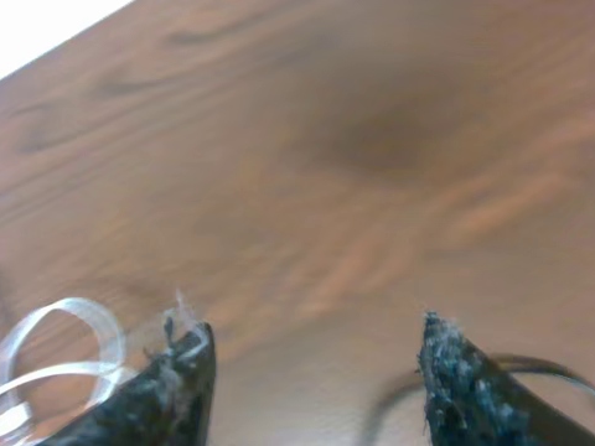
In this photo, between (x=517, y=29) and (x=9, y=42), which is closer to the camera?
(x=517, y=29)

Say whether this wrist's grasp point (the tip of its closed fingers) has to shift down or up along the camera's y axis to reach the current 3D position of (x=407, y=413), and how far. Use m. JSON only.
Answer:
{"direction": "down", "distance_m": 0.090}

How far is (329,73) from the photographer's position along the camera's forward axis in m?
0.332

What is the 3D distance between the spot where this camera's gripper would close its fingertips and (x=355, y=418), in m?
0.200

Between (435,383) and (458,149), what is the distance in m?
0.233

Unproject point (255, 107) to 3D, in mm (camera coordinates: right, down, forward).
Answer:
(-35, -98, 343)

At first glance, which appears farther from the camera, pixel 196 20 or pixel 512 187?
pixel 196 20

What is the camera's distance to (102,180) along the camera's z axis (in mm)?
365

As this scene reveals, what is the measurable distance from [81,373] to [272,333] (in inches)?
6.41

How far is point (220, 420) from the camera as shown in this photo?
0.290m

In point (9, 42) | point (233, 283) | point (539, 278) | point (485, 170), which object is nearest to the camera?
point (539, 278)

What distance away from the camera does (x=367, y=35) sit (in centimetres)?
33.2

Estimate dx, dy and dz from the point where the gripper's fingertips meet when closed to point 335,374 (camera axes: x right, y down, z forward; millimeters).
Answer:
(23, 70, 182)

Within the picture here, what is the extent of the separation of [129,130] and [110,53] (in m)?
0.092

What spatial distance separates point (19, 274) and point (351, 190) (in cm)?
30.3

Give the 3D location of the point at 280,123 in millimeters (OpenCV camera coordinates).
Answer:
(-13, -82, 333)

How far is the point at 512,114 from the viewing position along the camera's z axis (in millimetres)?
287

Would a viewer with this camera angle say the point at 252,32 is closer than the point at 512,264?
No

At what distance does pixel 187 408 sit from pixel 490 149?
276mm

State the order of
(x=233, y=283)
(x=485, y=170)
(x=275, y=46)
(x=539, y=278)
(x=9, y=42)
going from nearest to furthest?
(x=539, y=278), (x=485, y=170), (x=233, y=283), (x=275, y=46), (x=9, y=42)

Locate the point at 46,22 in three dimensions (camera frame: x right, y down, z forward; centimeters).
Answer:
(-23.3, -18.6, 37.8)

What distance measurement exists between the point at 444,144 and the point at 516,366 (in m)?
0.159

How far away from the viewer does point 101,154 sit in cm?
37.2

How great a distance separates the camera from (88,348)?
1.080 ft

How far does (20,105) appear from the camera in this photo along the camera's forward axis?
16.23 inches

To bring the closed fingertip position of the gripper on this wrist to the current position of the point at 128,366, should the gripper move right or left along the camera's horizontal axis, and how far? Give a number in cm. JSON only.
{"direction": "left", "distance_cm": 13.5}

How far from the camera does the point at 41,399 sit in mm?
330
